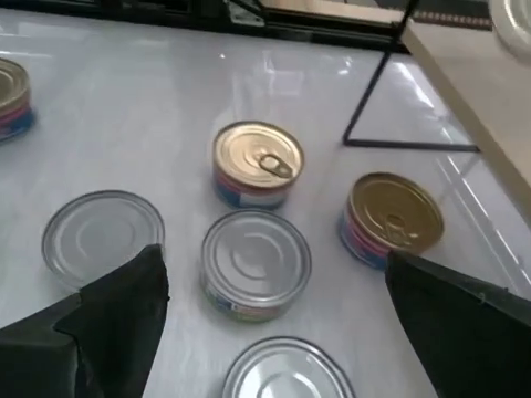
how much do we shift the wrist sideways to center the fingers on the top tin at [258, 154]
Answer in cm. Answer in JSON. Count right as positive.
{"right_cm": -0.4}
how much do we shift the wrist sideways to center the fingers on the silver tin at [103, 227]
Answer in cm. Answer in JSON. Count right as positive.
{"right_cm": -12.2}
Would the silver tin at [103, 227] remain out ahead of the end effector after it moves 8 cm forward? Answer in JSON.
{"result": true}
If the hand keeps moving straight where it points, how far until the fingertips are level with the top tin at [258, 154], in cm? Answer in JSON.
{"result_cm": 23.2}
